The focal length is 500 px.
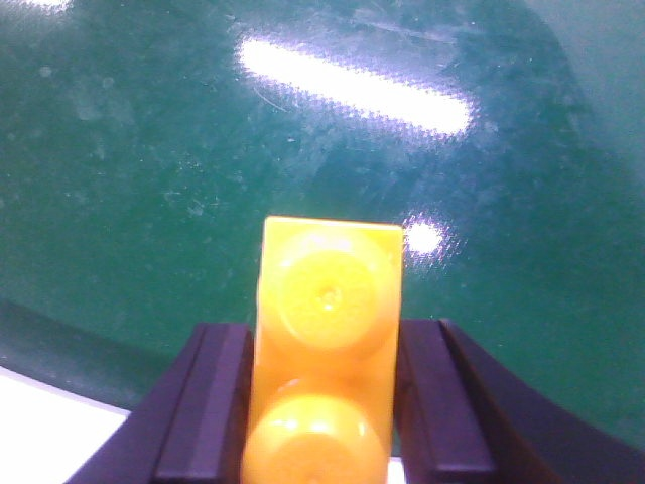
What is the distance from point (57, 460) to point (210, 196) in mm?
155

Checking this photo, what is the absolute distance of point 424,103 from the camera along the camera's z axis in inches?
12.98

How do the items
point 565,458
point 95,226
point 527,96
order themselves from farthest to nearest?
1. point 527,96
2. point 95,226
3. point 565,458

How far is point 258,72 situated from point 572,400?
271mm

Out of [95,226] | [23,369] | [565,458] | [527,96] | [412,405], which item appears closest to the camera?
[565,458]

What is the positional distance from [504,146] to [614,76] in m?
0.098

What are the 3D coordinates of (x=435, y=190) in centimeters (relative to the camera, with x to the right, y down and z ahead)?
(7.1, -2.2, 30.9)

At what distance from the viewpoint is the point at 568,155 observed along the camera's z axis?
319 mm

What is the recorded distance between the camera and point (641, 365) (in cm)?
27.6

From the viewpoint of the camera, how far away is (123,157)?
1.010 feet

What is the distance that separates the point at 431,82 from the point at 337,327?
0.274 m

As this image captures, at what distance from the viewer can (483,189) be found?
0.310m

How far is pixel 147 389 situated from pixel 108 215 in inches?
4.02

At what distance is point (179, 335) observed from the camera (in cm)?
27.2

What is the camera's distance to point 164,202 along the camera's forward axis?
0.298m

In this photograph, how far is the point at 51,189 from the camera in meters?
0.299

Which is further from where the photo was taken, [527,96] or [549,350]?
[527,96]

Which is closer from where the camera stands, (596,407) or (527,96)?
(596,407)

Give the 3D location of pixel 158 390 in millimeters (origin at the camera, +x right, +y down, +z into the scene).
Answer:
(-29, 29, 90)

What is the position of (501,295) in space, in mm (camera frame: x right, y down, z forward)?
(103, 40, 288)

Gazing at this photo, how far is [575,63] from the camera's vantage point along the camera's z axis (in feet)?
1.130

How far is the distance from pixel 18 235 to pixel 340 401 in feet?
0.852

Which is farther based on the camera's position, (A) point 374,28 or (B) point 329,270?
(A) point 374,28
